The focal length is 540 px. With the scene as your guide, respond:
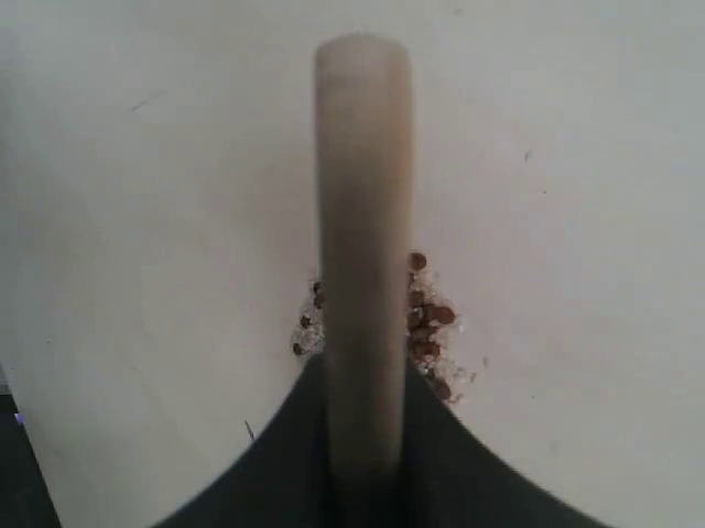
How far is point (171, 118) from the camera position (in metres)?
0.430

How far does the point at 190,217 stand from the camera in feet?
1.285

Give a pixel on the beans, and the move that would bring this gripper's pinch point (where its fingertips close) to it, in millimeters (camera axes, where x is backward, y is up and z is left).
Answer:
(424, 319), offset (-118, 0, -31)

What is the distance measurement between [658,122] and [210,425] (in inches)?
11.39

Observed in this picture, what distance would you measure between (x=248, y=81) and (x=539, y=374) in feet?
0.869

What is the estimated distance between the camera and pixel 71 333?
50.3cm

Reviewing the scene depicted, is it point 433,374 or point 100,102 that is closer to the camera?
point 433,374

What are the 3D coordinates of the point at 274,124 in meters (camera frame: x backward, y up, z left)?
(-0.339, 0.074, 0.047)

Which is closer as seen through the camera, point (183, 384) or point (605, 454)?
point (605, 454)

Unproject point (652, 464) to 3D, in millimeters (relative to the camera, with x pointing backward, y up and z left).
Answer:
(-175, -71, -97)

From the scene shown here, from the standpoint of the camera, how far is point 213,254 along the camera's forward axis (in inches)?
14.37

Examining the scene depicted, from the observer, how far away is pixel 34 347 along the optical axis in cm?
56.0

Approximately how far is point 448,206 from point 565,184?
51mm

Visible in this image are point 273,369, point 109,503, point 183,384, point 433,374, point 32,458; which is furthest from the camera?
point 32,458

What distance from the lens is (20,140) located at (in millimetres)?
681

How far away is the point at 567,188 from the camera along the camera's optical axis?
0.208 meters

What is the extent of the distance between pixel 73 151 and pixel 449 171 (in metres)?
0.457

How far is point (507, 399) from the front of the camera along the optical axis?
0.211 metres

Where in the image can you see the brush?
[362,265]
